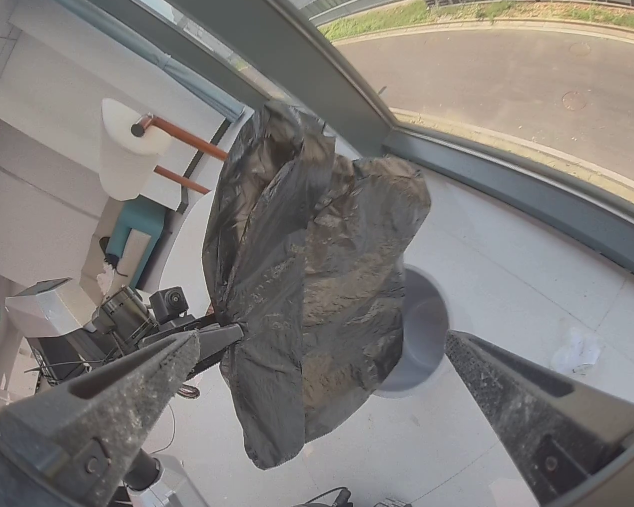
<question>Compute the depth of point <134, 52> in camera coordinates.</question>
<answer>around 172.1 centimetres</answer>
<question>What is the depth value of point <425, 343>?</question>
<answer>around 59.5 centimetres</answer>
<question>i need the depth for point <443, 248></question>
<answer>around 63.6 centimetres</answer>
